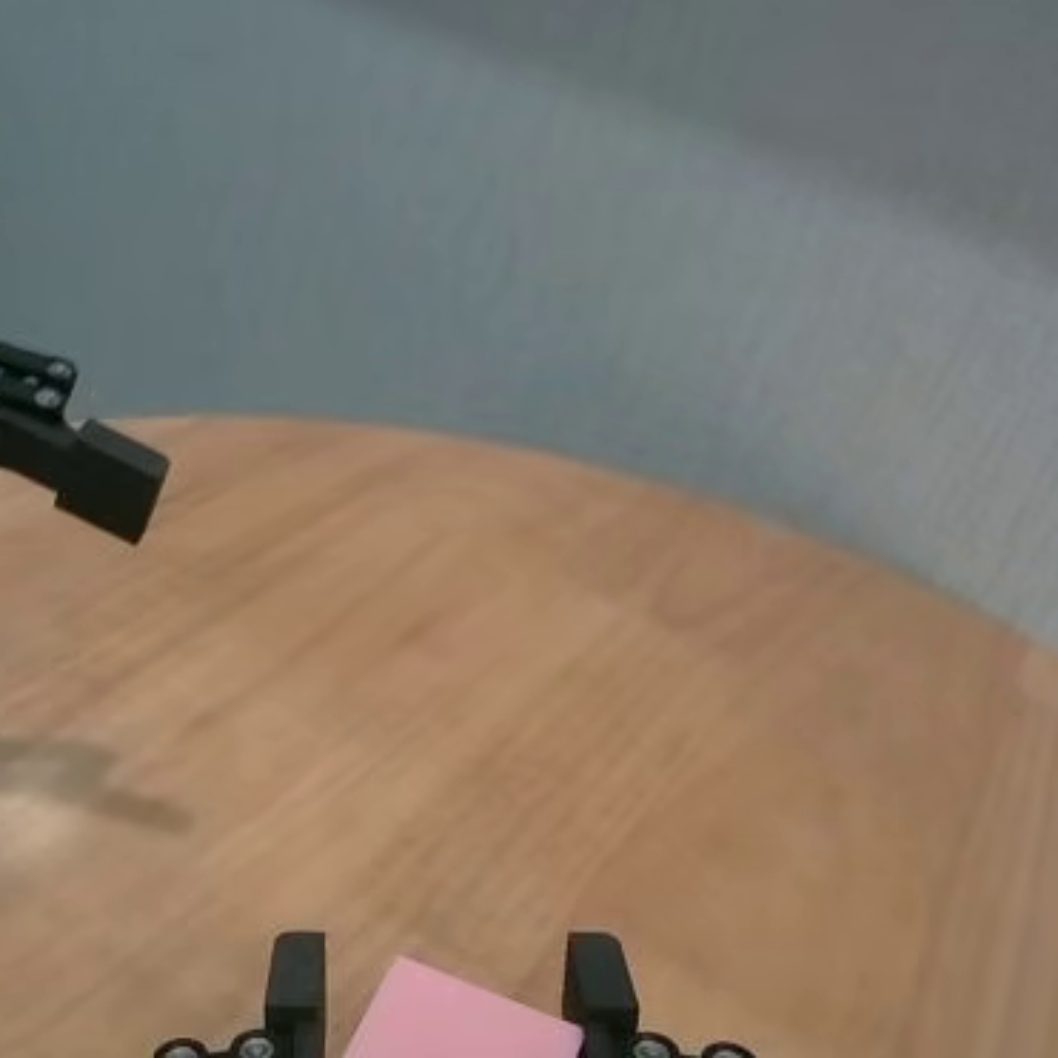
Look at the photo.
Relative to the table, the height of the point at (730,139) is 12.2 centimeters.
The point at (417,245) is 2.5 centimeters above the table.
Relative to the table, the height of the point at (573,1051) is 7.9 centimeters.
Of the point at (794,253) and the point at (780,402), the point at (794,253) is higher.
